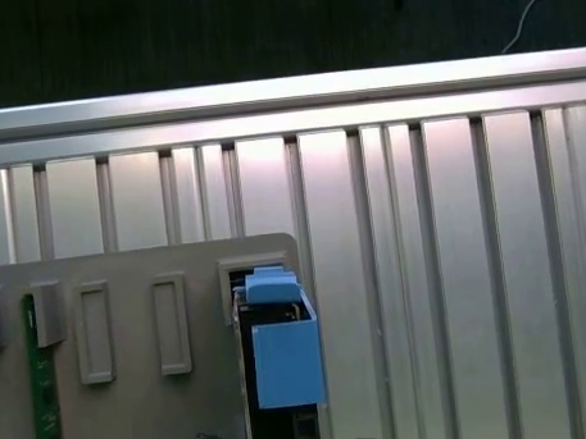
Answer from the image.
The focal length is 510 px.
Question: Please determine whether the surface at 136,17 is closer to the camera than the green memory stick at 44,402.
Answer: No

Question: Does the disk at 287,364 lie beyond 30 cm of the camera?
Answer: No

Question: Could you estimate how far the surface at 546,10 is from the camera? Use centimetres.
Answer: Around 126.8 cm

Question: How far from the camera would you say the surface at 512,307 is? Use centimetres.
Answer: Around 32.9 cm

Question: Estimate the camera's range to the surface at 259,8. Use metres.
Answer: Around 1.186 m

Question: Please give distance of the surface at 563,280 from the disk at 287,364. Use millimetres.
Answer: Around 249 mm

